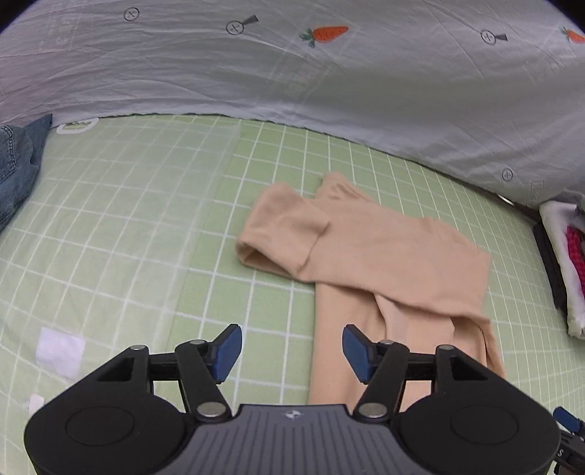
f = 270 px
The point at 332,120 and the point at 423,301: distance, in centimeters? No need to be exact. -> Straight line: 35 cm.
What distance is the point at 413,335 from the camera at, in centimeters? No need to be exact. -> I'd estimate 25 cm.
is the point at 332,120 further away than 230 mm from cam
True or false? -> True.
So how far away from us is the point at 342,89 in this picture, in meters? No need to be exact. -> It's 0.38 m away.
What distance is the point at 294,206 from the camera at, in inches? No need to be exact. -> Approximately 11 in.
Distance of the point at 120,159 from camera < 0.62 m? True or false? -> True.
